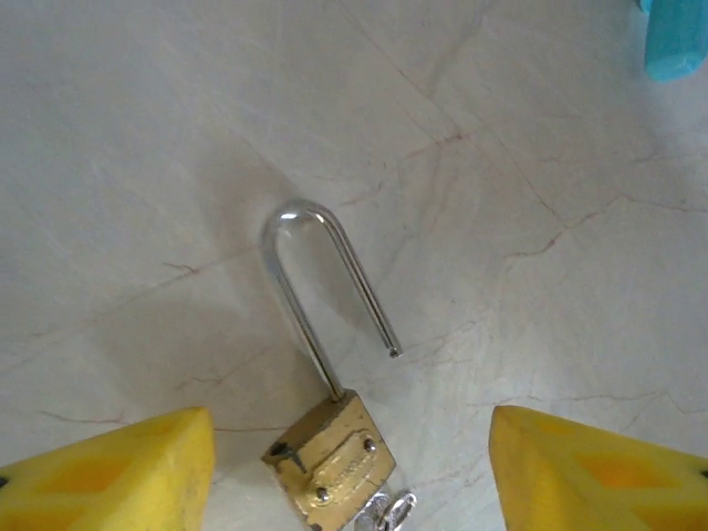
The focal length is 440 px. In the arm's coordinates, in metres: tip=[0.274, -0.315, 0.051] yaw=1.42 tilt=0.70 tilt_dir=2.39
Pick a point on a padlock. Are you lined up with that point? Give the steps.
Padlock: pixel (331, 459)
Going straight down, the gripper lands at: (308, 407)
Error right in the image ≈ 0.003 m
Error up in the image ≈ -0.012 m
Image right, in the arm's axes = (cos(yaw), sin(yaw)) = (cos(1.42), sin(1.42)) = (0.150, 0.989)
Image up, in the arm's axes = (-sin(yaw), cos(yaw)) = (-0.989, 0.150)
Move = error right × image right + error up × image up = 0.003 × (0.150, 0.989) + (-0.012) × (-0.989, 0.150) = (0.012, 0.001) m
Target = tip + move = (0.274, -0.315) + (0.012, 0.001) = (0.286, -0.314) m
Length of the move = √(0.012² + 0.001²) = 0.012 m
Lined up (within 0.02 m)? 0.012 < 0.02, so yes
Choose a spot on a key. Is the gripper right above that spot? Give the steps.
Key: pixel (385, 514)
Going straight down, the gripper lands at: (308, 407)
Error right in the image ≈ 0.025 m
Error up in the image ≈ -0.035 m
Image right, in the arm's axes = (cos(yaw), sin(yaw)) = (cos(1.42), sin(1.42)) = (0.150, 0.989)
Image up, in the arm's axes = (-sin(yaw), cos(yaw)) = (-0.989, 0.150)
Move = error right × image right + error up × image up = 0.025 × (0.150, 0.989) + (-0.035) × (-0.989, 0.150) = (0.038, 0.019) m
Target = tip + move = (0.274, -0.315) + (0.038, 0.019) = (0.312, -0.296) m
Length of the move = √(0.038² + 0.019²) = 0.042 m
Lined up (within 0.02 m)? 0.042 ≥ 0.02, so no
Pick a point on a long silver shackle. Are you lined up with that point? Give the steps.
Long silver shackle: pixel (360, 280)
Going straight down, the gripper lands at: (308, 407)
Error right in the image ≈ 0.017 m
Error up in the image ≈ 0.035 m
Image right, in the arm's axes = (cos(yaw), sin(yaw)) = (cos(1.42), sin(1.42)) = (0.150, 0.989)
Image up, in the arm's axes = (-sin(yaw), cos(yaw)) = (-0.989, 0.150)
Move = error right × image right + error up × image up = 0.017 × (0.150, 0.989) + 0.035 × (-0.989, 0.150) = (-0.032, 0.022) m
Target = tip + move = (0.274, -0.315) + (-0.032, 0.022) = (0.242, -0.293) m
Length of the move = √((-0.032)² + 0.022²) = 0.039 m
Lined up (within 0.02 m)? 0.039 ≥ 0.02, so no
